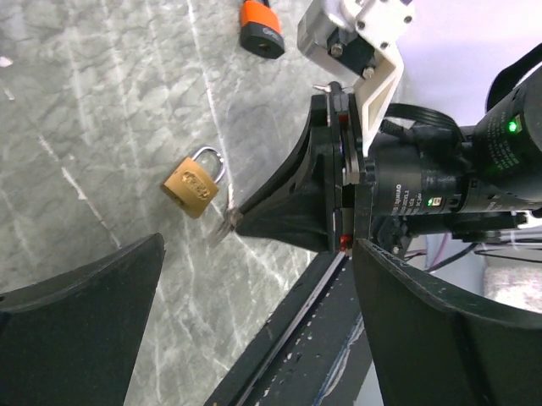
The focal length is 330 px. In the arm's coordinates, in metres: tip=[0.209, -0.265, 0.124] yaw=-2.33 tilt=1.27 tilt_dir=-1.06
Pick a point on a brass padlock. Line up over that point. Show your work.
Brass padlock: pixel (190, 186)
Where the gripper would land: (148, 260)
Offset right in the image ≈ 0.020 m
Offset up in the image ≈ 0.055 m
Image right, in the arm's axes = (cos(yaw), sin(yaw)) = (cos(-2.33), sin(-2.33)) = (-0.688, -0.725)
Image up, in the arm's axes = (-sin(yaw), cos(yaw)) = (0.725, -0.688)
Move = offset right * image right + offset up * image up = 0.020 * (-0.688, -0.725) + 0.055 * (0.725, -0.688) = (0.026, -0.052) m
Target = tip + move = (0.209, -0.265) + (0.026, -0.052) = (0.235, -0.317) m
Length of the move = sqrt(0.026^2 + (-0.052)^2) = 0.058 m
Already lined up (within 0.02 m)? 0.058 >= 0.02, so no
